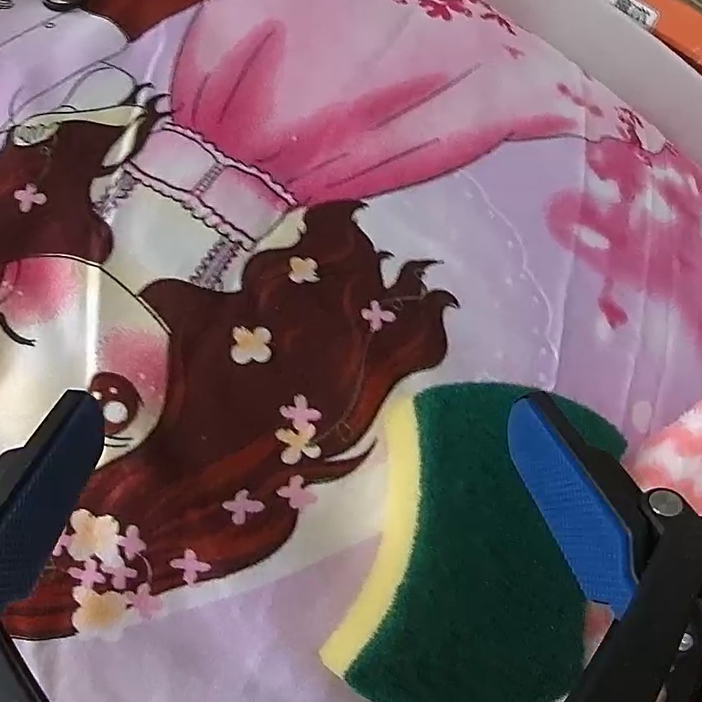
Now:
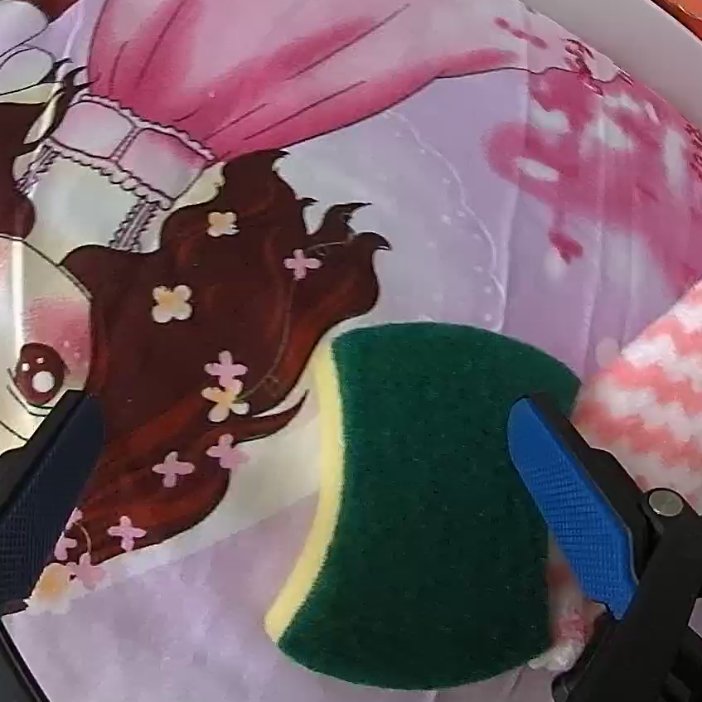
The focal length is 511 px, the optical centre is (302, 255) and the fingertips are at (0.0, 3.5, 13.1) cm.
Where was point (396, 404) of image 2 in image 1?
[470, 458]
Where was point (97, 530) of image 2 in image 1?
[159, 561]
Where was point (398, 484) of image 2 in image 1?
[466, 531]
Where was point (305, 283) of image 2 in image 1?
[380, 335]
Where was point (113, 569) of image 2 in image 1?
[171, 600]
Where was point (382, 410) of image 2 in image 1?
[457, 462]
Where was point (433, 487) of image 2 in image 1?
[497, 535]
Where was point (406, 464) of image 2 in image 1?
[474, 513]
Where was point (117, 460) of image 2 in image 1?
[185, 494]
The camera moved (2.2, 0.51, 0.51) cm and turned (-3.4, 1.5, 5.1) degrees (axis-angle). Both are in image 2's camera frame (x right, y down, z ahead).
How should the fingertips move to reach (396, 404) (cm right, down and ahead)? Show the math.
Match in image 1: (470, 458)
Lens distortion: too large to triangulate
Depth by eye ≈ 12.0 cm
Right of the camera ≈ 2.3 cm
Down from the camera ≈ 3.7 cm
From the fingertips = (right, down, depth) − fingertips = (2.3, 3.7, 12.0) − (0.0, 3.5, 13.1) = (2.3, 0.2, -1.1) cm
Between the fingers? maybe
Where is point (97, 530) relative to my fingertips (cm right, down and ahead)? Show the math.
Match in image 1: (159, 561)
Lens distortion: too large to triangulate
Depth by eye ≈ 12.1 cm
Right of the camera ≈ -5.8 cm
Down from the camera ≈ 7.8 cm
From the fingertips = (right, down, depth) − fingertips = (-5.8, 7.8, 12.1) − (0.0, 3.5, 13.1) = (-5.8, 4.3, -1.0) cm
Between the fingers? no
